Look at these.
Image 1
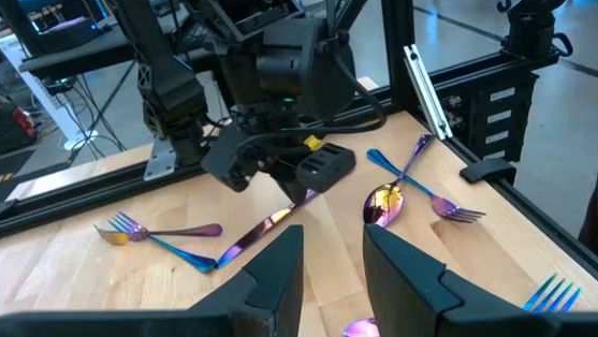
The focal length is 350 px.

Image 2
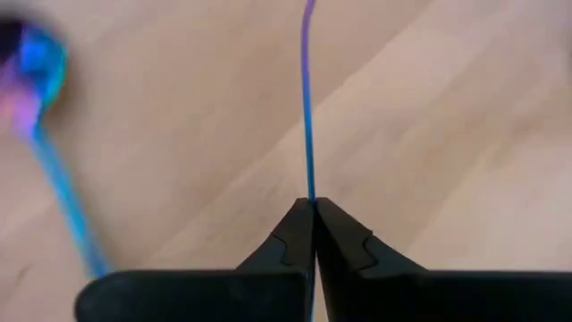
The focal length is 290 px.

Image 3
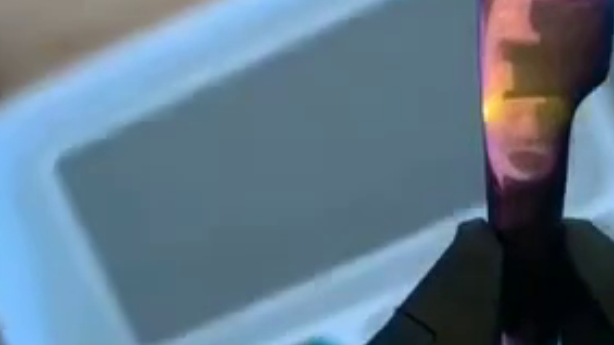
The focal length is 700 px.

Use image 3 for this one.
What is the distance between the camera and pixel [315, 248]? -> About 12.2 in.
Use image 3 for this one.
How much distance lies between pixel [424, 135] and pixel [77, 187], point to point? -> Around 6.1 in.
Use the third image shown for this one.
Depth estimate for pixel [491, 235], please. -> I'd say 3.9 in.
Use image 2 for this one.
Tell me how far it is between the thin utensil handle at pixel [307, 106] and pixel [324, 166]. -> Around 1.3 in, point to point.
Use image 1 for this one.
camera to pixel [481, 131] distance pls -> Around 24.4 in.
